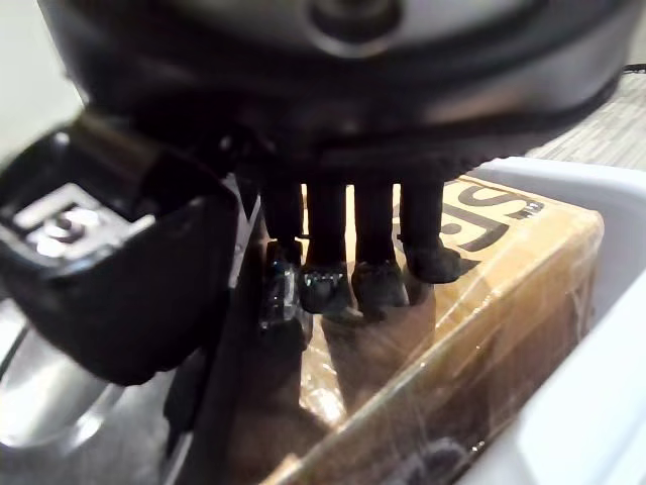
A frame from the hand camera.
Estimate the camera's range to the spot at pixel x=274, y=372.
[A] 9.0cm
[B] 18.0cm
A
What is the distance between the camera and the spot at pixel x=237, y=391?
[A] 8.4cm
[B] 40.1cm
[C] 87.7cm
[D] 18.3cm
A
What's the distance to the spot at pixel x=68, y=388 from the camera position?
[A] 19.9cm
[B] 10.1cm
B
